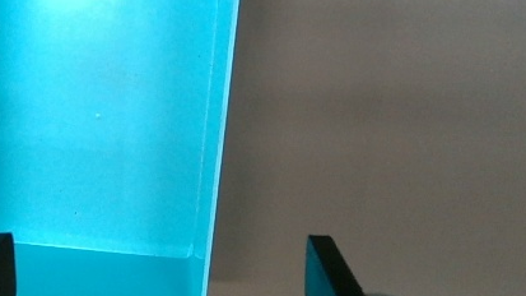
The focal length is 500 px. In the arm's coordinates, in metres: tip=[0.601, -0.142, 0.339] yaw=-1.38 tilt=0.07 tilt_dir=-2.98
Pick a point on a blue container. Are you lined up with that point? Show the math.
Blue container: pixel (80, 66)
Spot straight below the gripper: (181, 85)
Offset right in the image ≈ -0.101 m
Offset up in the image ≈ 0.021 m
Image right, in the arm's axes = (cos(yaw), sin(yaw)) = (cos(-1.38), sin(-1.38)) = (0.190, -0.982)
Image up, in the arm's axes = (-sin(yaw), cos(yaw)) = (0.982, 0.190)
Move = offset right × image right + offset up × image up = -0.101 × (0.190, -0.982) + 0.021 × (0.982, 0.190) = (0.001, 0.103) m
Goal = tip + move = (0.601, -0.142) + (0.001, 0.103) = (0.602, -0.039) m
Distance to move = √(0.001² + 0.103²) = 0.103 m
Lined up (within 0.02 m)? 0.103 ≥ 0.02, so no
